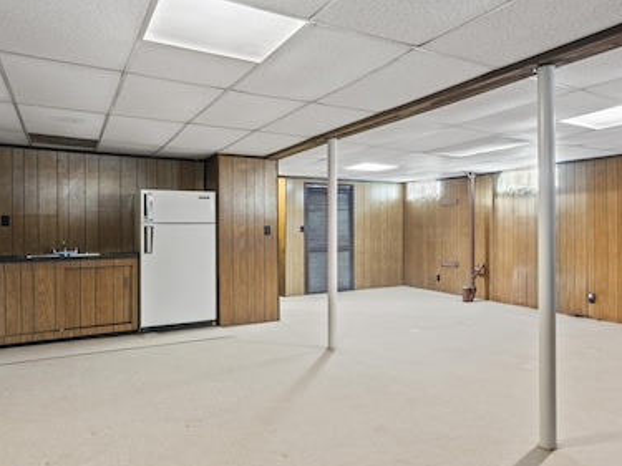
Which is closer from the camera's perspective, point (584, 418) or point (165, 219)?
point (584, 418)

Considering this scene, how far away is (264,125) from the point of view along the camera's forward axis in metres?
4.67

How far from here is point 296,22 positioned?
2427 mm

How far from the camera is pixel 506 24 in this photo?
2.28 m

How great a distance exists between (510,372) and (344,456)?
2.09m

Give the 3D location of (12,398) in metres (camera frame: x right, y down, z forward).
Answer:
(-2.15, 1.22, 3.86)

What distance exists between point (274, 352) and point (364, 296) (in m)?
4.01

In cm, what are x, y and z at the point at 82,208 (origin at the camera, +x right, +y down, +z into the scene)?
(-280, -31, 647)

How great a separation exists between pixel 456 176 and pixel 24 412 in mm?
7195

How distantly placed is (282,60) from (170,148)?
3.55 metres

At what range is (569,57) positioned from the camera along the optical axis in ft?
8.25

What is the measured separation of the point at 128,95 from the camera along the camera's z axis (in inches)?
150

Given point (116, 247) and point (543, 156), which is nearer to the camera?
point (543, 156)

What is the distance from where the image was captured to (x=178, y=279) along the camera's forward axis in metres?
6.13

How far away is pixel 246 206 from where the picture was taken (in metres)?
6.56

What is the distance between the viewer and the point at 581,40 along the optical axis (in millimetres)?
2397

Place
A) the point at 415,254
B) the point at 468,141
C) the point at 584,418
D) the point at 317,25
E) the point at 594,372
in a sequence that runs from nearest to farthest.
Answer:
the point at 317,25 → the point at 584,418 → the point at 594,372 → the point at 468,141 → the point at 415,254

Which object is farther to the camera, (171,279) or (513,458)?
(171,279)

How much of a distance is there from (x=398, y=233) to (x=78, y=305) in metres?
6.26

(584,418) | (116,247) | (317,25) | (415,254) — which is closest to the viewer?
(317,25)

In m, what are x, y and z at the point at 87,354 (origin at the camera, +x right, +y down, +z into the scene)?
(-2.18, 1.20, 5.13)

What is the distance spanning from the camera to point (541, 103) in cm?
267

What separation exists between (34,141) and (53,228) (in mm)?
1062
